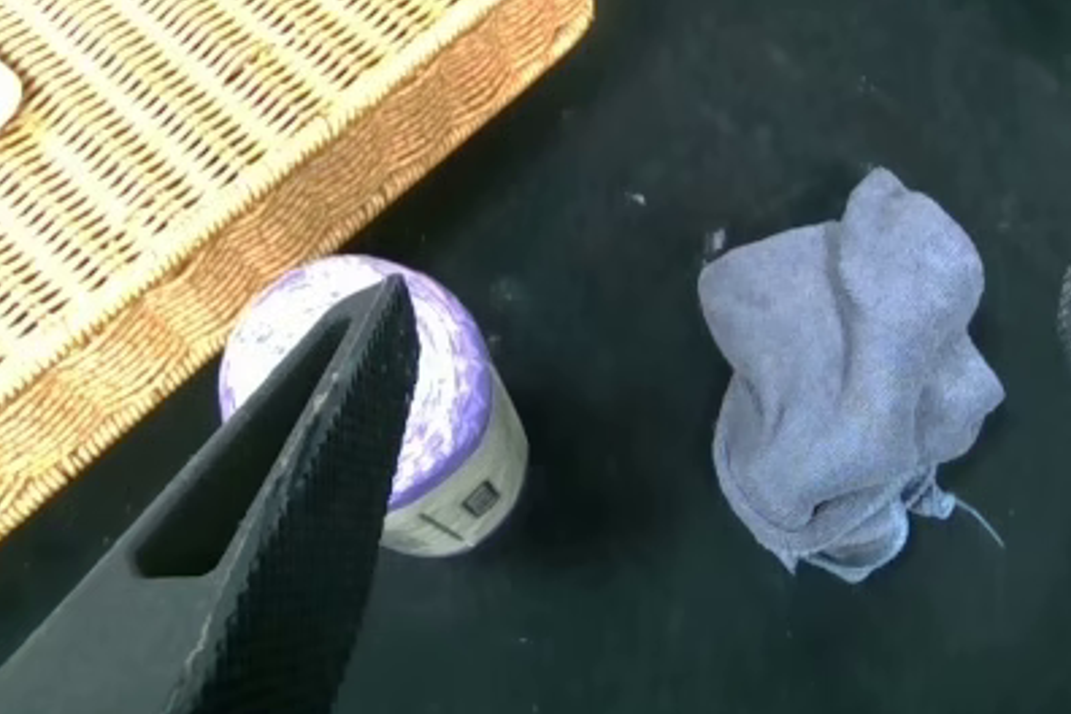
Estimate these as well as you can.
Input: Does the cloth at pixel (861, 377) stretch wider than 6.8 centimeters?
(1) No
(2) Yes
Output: 2
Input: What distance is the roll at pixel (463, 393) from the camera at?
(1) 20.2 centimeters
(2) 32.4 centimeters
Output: 1
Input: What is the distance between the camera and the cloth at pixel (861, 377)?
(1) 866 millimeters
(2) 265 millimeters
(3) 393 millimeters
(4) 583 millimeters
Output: 2
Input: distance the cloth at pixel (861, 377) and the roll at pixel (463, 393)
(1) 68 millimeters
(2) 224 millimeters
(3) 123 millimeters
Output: 3
